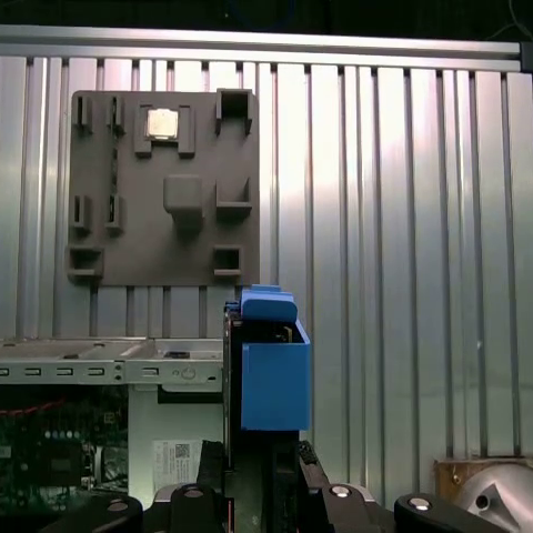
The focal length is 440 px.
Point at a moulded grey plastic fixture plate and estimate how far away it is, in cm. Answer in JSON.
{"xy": [181, 241], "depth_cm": 47.8}
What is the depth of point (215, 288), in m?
0.48
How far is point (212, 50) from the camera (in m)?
0.50
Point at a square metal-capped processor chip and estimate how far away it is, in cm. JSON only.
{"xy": [161, 127], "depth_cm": 47.2}
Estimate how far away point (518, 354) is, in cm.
49.6
